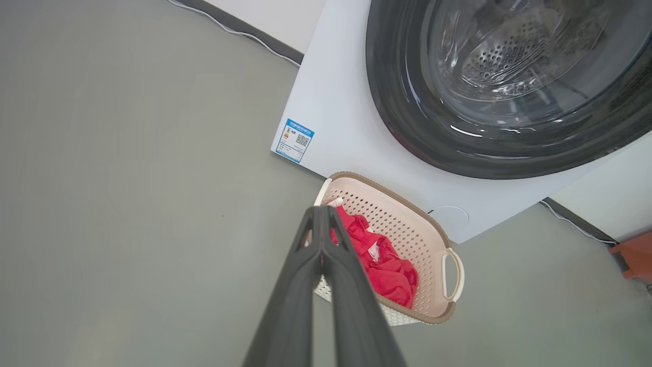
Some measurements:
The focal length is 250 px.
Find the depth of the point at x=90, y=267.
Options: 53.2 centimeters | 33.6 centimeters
33.6 centimeters
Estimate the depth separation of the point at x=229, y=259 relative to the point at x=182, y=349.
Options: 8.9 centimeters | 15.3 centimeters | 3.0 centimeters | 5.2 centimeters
8.9 centimeters
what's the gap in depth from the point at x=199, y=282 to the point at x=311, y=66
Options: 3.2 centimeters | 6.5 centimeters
6.5 centimeters
